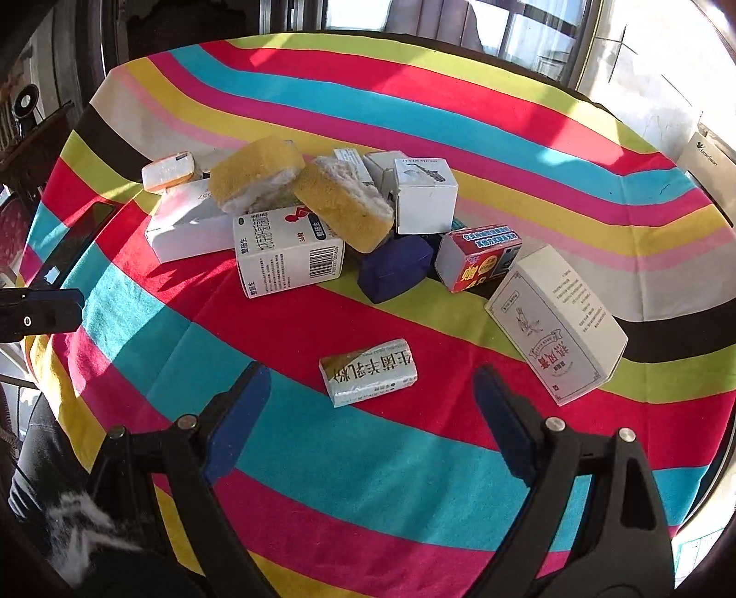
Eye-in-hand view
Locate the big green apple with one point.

I don't see a big green apple.

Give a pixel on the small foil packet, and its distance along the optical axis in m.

(369, 371), 0.13 m

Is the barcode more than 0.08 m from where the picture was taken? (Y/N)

Y.

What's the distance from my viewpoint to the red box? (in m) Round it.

Maybe 0.18 m.

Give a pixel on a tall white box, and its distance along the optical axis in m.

(559, 324), 0.14 m

